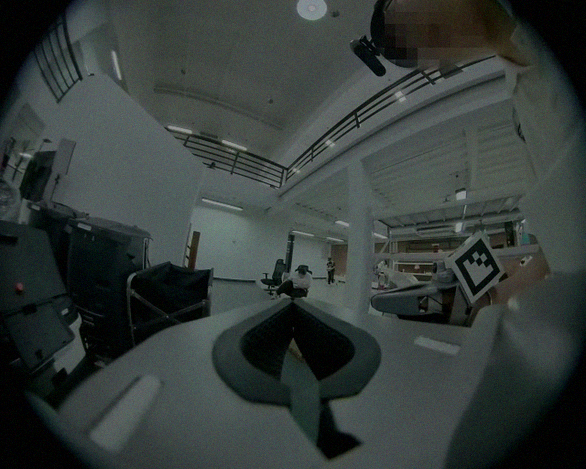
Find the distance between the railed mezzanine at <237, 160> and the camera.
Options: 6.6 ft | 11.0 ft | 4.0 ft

11.0 ft

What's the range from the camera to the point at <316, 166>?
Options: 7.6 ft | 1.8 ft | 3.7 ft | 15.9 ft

7.6 ft

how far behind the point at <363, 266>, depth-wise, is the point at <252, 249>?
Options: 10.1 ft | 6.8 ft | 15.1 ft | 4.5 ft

10.1 ft

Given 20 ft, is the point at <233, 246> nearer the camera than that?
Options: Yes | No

Yes

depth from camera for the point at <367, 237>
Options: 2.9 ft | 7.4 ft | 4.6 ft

4.6 ft

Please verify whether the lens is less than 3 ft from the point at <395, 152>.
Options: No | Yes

No

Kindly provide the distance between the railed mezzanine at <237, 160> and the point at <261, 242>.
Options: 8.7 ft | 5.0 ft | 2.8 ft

8.7 ft

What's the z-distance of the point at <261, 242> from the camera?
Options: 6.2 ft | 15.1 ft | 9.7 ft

15.1 ft

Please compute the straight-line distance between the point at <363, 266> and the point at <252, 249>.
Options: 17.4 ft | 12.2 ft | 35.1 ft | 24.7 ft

12.2 ft

